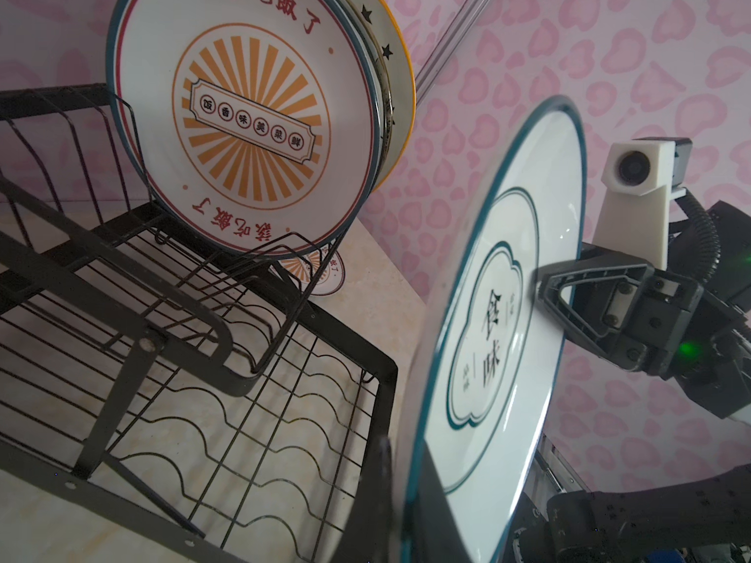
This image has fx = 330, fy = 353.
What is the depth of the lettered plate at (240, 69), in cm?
24.1
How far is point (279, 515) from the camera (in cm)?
34.9
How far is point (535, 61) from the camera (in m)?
0.685
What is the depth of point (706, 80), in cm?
57.3
